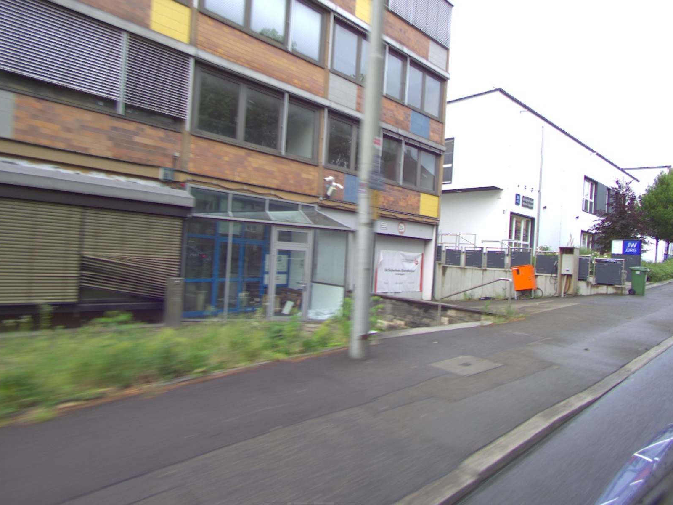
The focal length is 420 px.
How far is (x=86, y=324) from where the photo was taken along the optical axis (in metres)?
9.68

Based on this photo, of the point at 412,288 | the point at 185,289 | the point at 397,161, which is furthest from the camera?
the point at 412,288

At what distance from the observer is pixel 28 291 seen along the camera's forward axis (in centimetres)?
838

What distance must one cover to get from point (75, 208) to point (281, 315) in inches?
255

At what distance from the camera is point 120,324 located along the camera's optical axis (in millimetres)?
10078

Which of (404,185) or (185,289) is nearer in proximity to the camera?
(185,289)

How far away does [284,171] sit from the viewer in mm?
13439

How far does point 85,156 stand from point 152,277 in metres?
3.12

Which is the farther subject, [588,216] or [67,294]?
[588,216]

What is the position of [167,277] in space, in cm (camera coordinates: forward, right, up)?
(1002, -414, -60)

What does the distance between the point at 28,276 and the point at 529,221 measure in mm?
27517

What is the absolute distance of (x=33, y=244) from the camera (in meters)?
8.39

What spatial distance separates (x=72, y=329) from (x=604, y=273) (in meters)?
16.4

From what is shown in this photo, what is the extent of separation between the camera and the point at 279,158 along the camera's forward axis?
13307mm

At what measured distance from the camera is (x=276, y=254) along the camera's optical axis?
14.7 meters

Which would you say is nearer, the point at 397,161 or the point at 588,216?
the point at 397,161

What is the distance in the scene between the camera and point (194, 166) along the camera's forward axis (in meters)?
11.3

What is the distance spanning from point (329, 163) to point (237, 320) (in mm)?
10598

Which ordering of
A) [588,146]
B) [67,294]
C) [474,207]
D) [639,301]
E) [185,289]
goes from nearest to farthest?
[67,294] → [185,289] → [639,301] → [474,207] → [588,146]

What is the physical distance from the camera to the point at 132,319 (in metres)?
10.4

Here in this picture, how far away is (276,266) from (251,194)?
3.09 metres

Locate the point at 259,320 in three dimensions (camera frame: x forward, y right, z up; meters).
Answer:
(11.94, -2.22, -1.89)

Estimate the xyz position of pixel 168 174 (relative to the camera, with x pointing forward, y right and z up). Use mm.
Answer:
(10697, -4414, 1982)
